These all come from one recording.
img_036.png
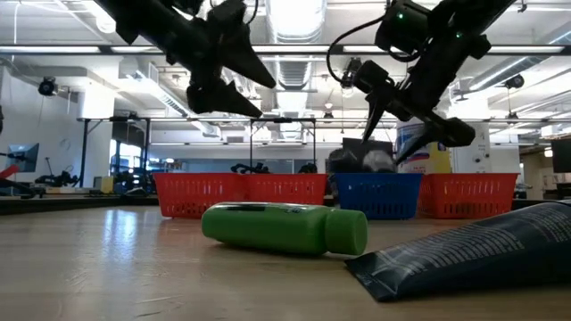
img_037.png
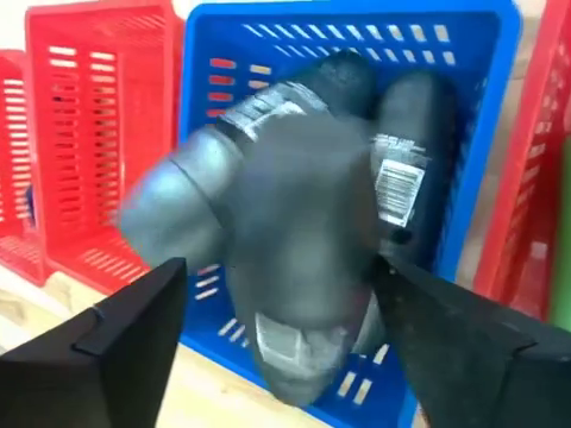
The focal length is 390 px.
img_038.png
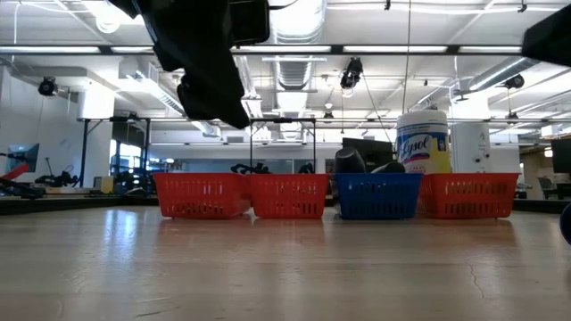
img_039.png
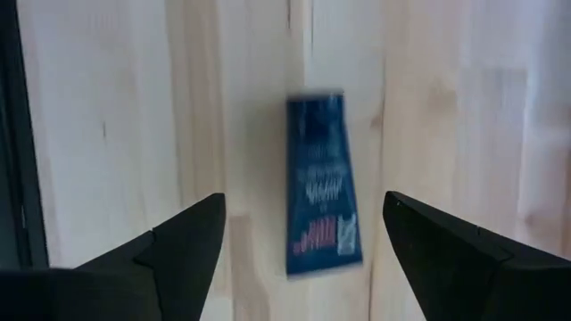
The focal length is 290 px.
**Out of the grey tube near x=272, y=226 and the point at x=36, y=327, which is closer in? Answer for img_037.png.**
The grey tube near x=272, y=226.

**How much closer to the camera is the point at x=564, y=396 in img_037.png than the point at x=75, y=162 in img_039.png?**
9.4 cm.

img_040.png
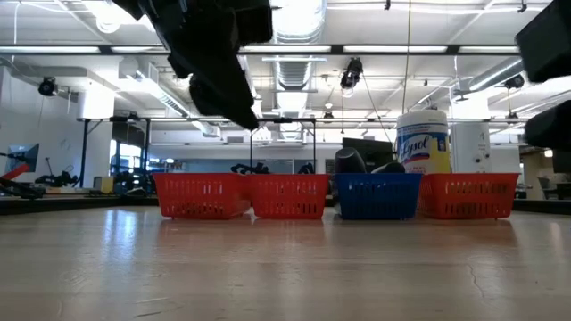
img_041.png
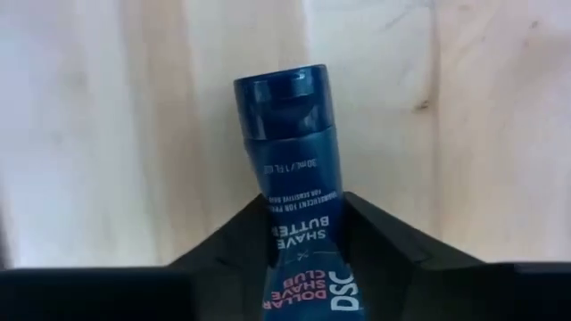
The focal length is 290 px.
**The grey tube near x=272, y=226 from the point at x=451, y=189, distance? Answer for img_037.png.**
8.1 cm.

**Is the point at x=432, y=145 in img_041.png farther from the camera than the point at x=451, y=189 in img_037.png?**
Nope.

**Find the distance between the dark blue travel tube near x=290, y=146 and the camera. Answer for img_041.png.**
8.2 cm.

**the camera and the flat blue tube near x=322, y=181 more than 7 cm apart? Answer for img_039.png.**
Yep.

